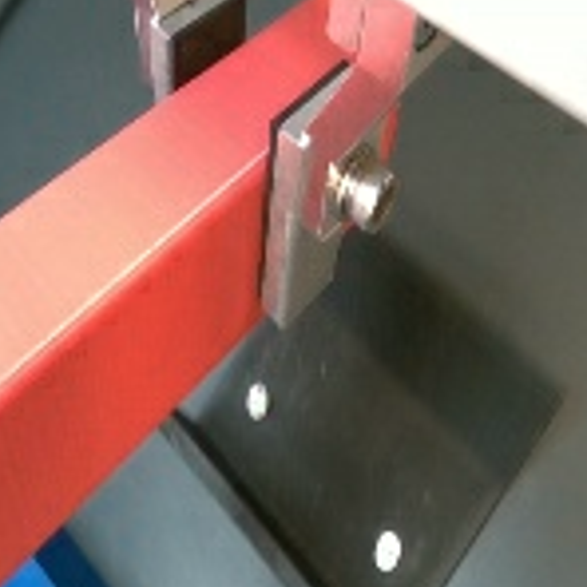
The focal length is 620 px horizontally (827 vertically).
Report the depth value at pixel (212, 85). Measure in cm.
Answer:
13.9 cm
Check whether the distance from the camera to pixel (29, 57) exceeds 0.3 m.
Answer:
Yes
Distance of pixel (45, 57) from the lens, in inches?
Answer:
15.3 in
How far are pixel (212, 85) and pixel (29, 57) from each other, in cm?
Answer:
30.4 cm
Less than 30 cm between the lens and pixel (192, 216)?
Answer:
Yes
